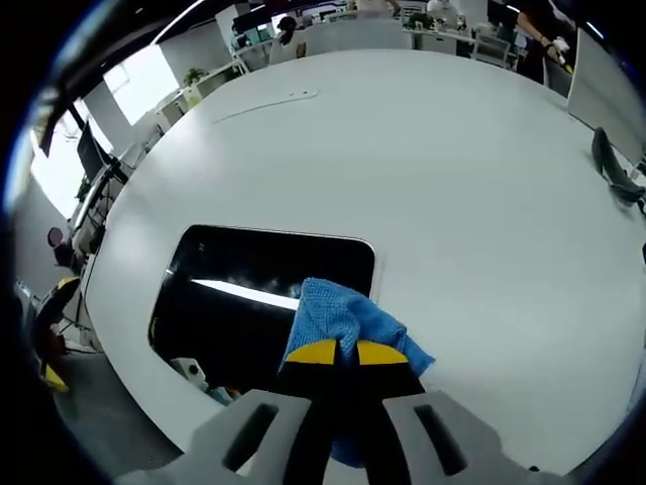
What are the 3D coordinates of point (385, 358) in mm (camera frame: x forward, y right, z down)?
(87, 24, 52)

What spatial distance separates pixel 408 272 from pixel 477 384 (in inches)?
4.15

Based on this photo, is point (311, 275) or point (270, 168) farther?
point (270, 168)

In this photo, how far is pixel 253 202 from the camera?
21.8 centimetres

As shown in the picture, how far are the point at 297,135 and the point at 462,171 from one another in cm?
22.2

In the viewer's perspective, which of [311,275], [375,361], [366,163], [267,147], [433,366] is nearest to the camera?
[375,361]

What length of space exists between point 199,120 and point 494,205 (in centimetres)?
74.8

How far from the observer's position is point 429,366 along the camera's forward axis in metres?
0.117

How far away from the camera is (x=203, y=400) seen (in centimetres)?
12.4

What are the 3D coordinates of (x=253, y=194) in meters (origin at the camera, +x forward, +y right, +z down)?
(0.225, -0.090, -0.058)

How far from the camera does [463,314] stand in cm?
12.8

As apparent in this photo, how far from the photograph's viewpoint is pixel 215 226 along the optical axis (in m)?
0.208

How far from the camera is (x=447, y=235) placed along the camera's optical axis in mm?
159

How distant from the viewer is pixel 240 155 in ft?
0.916

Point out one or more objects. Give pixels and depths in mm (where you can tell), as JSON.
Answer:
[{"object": "mirror", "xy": [252, 292]}, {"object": "cloth", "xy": [338, 323], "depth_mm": 107}]

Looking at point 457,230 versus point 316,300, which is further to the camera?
point 457,230

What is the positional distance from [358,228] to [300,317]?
0.294ft

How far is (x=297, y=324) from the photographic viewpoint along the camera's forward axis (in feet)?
0.394
